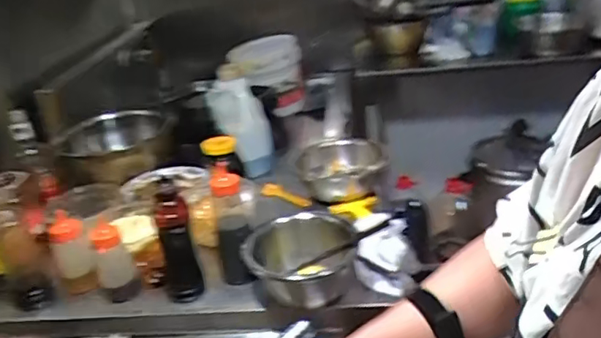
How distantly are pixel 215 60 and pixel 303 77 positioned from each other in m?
0.320

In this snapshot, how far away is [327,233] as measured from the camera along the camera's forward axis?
104.0cm

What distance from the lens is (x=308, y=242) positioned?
1025mm

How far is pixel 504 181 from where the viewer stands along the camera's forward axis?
6.443ft

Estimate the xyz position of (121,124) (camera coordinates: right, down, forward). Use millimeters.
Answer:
(-419, -104, 1328)

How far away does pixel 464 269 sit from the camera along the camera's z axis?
0.507m

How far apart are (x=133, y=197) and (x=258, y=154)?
290 millimetres

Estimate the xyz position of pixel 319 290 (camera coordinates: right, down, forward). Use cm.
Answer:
(2.9, 18.9, 88.6)

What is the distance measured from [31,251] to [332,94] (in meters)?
1.275

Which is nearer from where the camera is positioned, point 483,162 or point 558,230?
point 558,230

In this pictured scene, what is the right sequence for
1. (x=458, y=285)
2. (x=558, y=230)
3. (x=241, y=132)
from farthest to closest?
(x=241, y=132) → (x=458, y=285) → (x=558, y=230)

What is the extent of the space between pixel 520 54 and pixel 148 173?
4.327 ft

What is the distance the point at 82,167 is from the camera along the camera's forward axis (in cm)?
113.5

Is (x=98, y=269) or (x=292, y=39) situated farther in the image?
(x=292, y=39)

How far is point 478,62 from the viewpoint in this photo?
5.979ft

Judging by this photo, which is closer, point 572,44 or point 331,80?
point 572,44

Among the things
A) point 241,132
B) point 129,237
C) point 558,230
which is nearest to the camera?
point 558,230

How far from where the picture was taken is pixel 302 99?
1.802 meters

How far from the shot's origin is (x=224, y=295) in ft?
3.085

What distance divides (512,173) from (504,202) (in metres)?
1.552

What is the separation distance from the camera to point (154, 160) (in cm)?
125.7

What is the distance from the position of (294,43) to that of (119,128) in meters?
0.677

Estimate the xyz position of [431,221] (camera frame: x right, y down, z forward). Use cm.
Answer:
(48.7, 19.5, 211.8)
